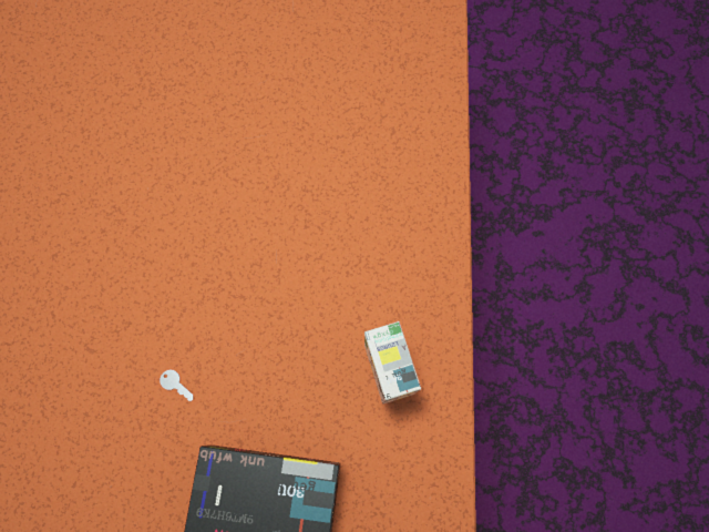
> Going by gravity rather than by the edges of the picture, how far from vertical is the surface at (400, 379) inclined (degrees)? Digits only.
90
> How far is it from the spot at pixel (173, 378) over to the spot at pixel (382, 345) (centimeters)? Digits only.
22
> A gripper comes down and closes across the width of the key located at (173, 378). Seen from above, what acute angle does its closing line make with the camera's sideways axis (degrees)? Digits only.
56
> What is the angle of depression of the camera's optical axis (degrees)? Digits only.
75
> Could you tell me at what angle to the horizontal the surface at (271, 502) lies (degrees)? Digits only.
0
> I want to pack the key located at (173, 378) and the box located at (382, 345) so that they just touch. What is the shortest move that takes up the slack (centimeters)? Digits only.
17
